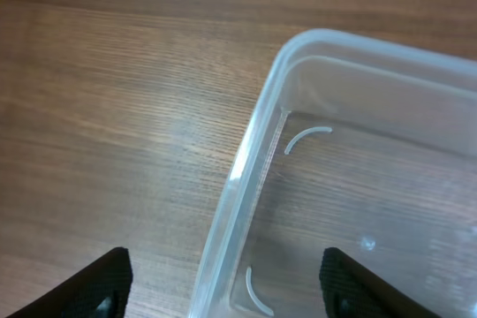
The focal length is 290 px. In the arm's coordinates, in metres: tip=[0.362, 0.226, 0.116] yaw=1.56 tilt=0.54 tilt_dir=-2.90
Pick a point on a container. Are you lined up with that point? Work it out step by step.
Container: at (385, 189)
Going straight down, the gripper lands at: (252, 214)
Error right in the image ≈ 0.097 m
Error up in the image ≈ 0.020 m
Image right, in the arm's axes = (cos(yaw), sin(yaw)) = (cos(1.56), sin(1.56)) = (0.011, 1.000)
Image up, in the arm's axes = (-sin(yaw), cos(yaw)) = (-1.000, 0.011)
Move = error right * image right + error up * image up = 0.097 * (0.011, 1.000) + 0.020 * (-1.000, 0.011) = (-0.019, 0.097) m
Goal = tip + move = (0.362, 0.226) + (-0.019, 0.097) = (0.343, 0.323) m
Distance to move = sqrt((-0.019)^2 + 0.097^2) = 0.099 m
Lined up (within 0.02 m)? 0.099 >= 0.02, so no
